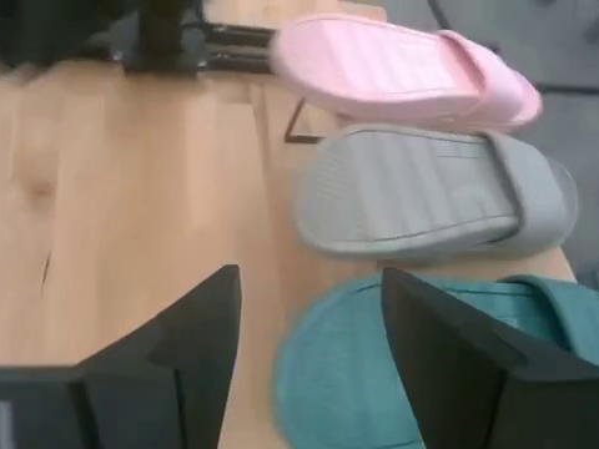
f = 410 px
(1) Is the gripper to the left of the grey rubber slide at (427,205) in the image? Yes or no?
Solution: Yes.
(2) How far do I need to slide sideways to line up with the pale pink rubber slide at (403,69)? Round it.
Solution: Should be 0.10 metres right.
